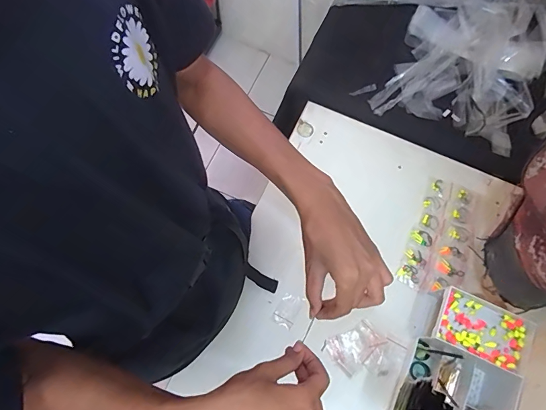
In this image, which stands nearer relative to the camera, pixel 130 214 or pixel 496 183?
pixel 130 214

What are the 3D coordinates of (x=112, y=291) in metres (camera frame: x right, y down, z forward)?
(-0.141, 0.076, 0.336)

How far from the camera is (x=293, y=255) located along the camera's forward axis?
73.2 centimetres

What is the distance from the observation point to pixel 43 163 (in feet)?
0.736

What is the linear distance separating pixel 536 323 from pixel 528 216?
7.51 inches

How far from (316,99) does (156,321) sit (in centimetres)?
57.5

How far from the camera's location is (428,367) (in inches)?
26.10

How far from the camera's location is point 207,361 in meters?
0.653

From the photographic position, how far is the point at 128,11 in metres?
0.281

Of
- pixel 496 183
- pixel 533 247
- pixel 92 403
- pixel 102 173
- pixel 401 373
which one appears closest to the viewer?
pixel 102 173

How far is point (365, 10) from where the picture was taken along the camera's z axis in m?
0.883

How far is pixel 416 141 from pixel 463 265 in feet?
0.879

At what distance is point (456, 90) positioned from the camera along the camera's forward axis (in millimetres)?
820

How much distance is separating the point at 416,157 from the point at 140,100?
2.093 ft

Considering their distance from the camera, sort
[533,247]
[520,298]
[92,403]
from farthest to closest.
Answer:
[520,298] > [533,247] > [92,403]

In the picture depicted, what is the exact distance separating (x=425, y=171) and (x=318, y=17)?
0.795 meters

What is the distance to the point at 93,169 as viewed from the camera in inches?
9.98

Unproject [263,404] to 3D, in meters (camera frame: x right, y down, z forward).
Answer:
(-0.008, 0.176, 0.339)

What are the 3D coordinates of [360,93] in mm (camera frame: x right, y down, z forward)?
(190, -242, 829)

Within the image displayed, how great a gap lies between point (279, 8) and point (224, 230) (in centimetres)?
128.4

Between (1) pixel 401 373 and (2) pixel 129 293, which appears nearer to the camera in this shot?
(2) pixel 129 293

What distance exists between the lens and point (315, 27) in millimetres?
1332
